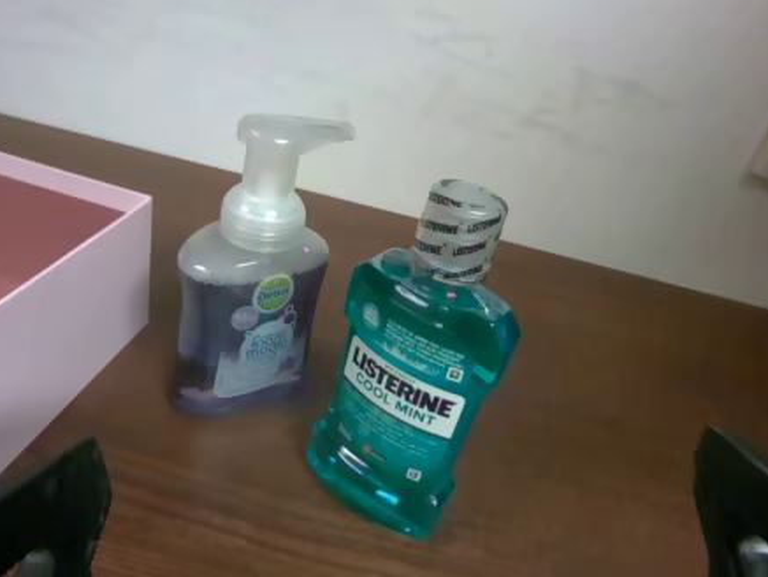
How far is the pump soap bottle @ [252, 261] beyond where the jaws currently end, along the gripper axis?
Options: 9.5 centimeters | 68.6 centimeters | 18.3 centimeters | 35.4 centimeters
18.3 centimeters
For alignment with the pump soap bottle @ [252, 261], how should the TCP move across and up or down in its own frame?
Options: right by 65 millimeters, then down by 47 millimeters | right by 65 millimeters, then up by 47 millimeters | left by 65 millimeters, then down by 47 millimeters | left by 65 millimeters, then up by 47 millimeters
left by 65 millimeters, then down by 47 millimeters
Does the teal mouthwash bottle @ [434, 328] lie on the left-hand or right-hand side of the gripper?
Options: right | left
right
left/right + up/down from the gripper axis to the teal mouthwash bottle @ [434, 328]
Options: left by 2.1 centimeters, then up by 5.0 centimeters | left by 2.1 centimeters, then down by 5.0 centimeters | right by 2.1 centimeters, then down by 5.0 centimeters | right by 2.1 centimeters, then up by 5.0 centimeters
right by 2.1 centimeters, then down by 5.0 centimeters
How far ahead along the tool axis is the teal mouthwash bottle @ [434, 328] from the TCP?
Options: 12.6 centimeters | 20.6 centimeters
12.6 centimeters
